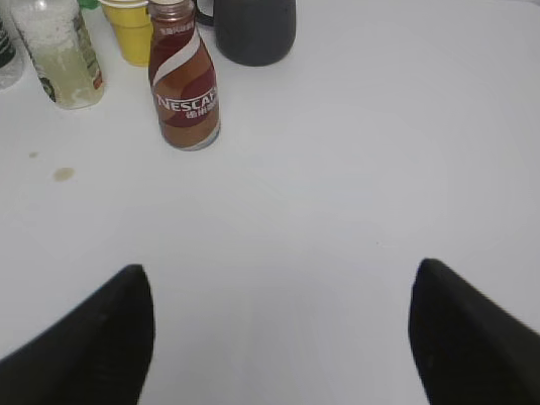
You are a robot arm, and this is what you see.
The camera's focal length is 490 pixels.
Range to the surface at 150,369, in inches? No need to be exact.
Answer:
About 14 inches from the camera.
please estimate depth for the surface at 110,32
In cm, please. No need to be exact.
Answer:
It's 57 centimetres away.
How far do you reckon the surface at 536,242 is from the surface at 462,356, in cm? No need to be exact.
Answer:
Approximately 36 centimetres.
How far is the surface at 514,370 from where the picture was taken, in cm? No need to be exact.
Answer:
Somewhere near 7 centimetres.
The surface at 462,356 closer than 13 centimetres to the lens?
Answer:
yes
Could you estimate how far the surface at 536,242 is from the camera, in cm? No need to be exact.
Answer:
Close to 40 centimetres.
